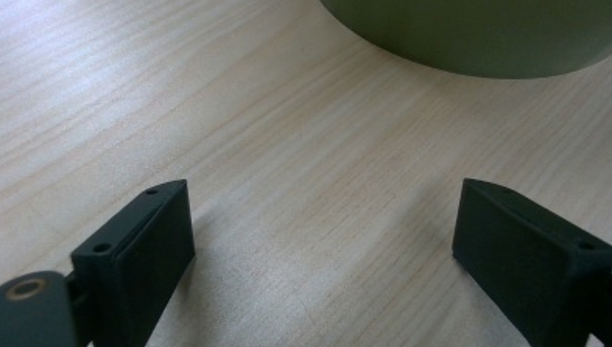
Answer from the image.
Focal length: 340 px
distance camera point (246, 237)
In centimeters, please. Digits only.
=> 10.4
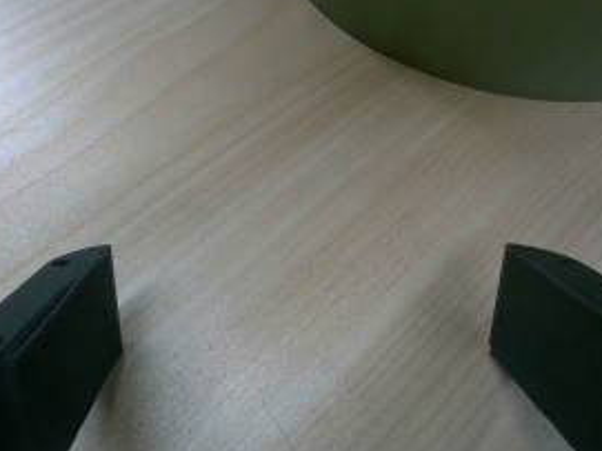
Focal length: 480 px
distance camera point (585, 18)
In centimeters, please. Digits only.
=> 11.8
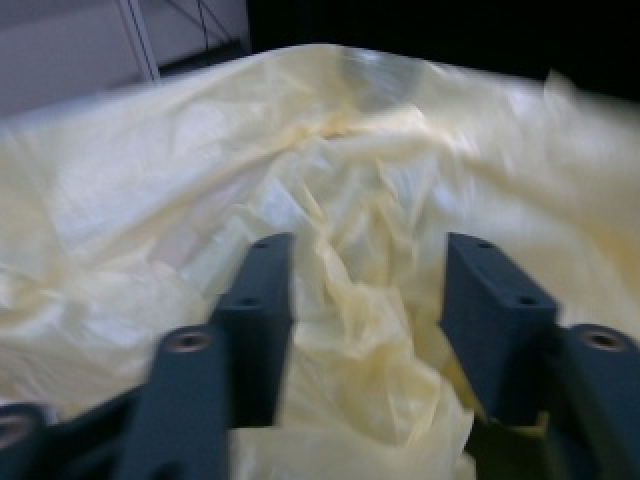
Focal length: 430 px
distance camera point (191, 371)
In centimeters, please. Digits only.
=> 6.2
